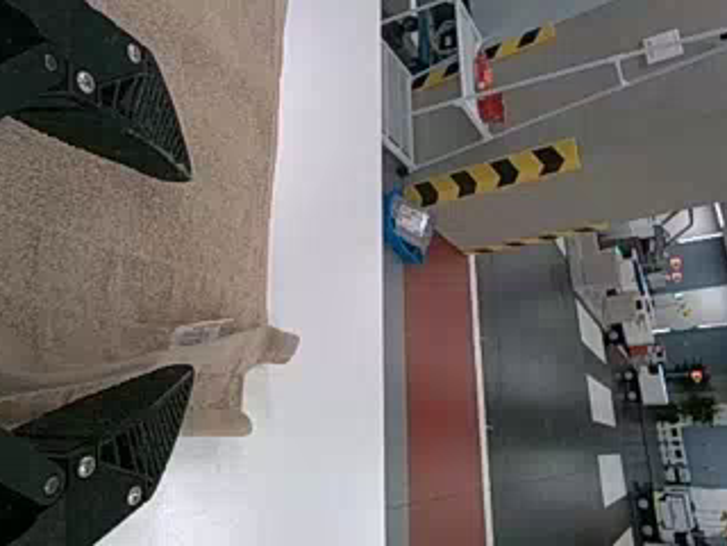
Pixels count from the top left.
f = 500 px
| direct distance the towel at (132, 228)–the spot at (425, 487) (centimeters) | 215 |
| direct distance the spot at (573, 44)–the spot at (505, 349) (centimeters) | 203 |
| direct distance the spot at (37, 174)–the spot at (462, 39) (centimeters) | 213 |
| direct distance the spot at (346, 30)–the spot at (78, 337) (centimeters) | 36 |
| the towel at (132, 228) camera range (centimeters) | 22 |
